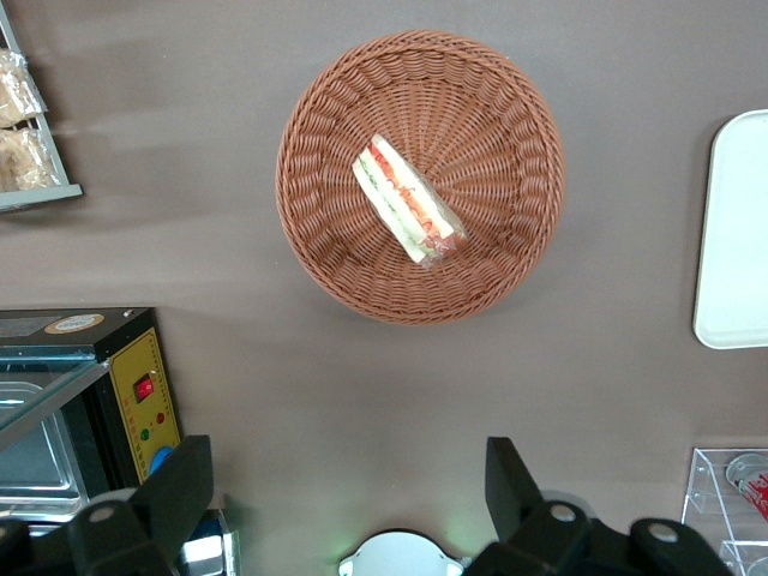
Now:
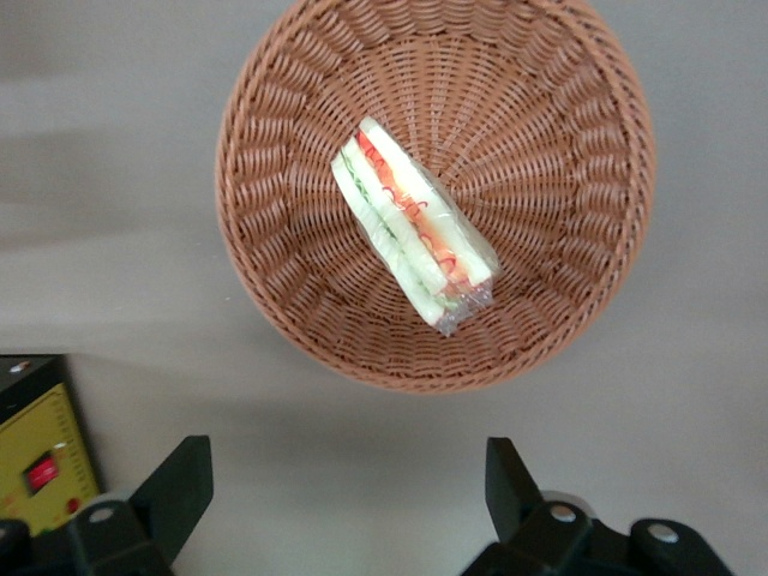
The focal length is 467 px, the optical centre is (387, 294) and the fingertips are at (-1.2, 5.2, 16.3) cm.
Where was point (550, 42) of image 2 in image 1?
[494, 86]
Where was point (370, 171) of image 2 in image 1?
[378, 169]
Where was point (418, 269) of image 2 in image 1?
[408, 229]
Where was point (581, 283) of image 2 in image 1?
[522, 245]
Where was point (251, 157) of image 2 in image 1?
[299, 161]
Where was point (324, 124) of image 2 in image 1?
[347, 138]
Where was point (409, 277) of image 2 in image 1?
[404, 234]
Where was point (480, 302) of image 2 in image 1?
[447, 248]
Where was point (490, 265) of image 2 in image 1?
[455, 228]
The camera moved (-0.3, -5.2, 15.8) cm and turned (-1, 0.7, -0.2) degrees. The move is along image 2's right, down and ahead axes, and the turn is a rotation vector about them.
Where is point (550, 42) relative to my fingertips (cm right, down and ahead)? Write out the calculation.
Same point in image 1: (494, 86)
Lens distortion: small
Without the rotation = (494, 86) rotated by (1, -0.7, 0.2) degrees = (490, 77)
Parallax in x = 490 - 550 = -60 px
Pixels from centre = 490 - 387 = 103 px
Depth = (focal length * move right - pixels from centre * move ahead) / parallax = (467 * (-0.3) - 103 * 15.8) / (-60) = (-140.1 - 1627.4) / (-60) = -1767.5 / (-60) = 29.5 cm
Right of the camera ≈ 10.4 cm
Down from the camera ≈ -16.1 cm
Offset = (right, down, depth) - fingertips = (10.4, -16.1, 29.5) - (-1.2, 5.2, 16.3) = (11.6, -21.3, 13.2) cm
Would the fingertips close on that exact spot? no
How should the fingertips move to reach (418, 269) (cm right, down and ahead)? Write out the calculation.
Same point in image 1: (408, 229)
Lens distortion: small
Without the rotation = (408, 229) rotated by (1, -0.7, 0.2) degrees = (403, 221)
Parallax in y = 221 - 269 = -48 px
Pixels from centre = 221 - 294 = -73 px
Depth = (focal length * move down - pixels from centre * move ahead) / parallax = (467 * (-5.2) - (-73) * 15.8) / (-48) = (-2428.4 - (-1153.4)) / (-48) = -1275 / (-48) = 26.6 cm
Right of the camera = (x - centre x) * depth / focal length = (418 - 387) * 26.6 / 467 = 1.8 cm
Down from the camera = (y - centre y) * depth / focal length = (269 - 294) * 26.6 / 467 = -1.4 cm
Offset = (right, down, depth) - fingertips = (1.8, -1.4, 26.6) - (-1.2, 5.2, 16.3) = (3.0, -6.6, 10.3) cm
Would the fingertips close on that exact spot? no
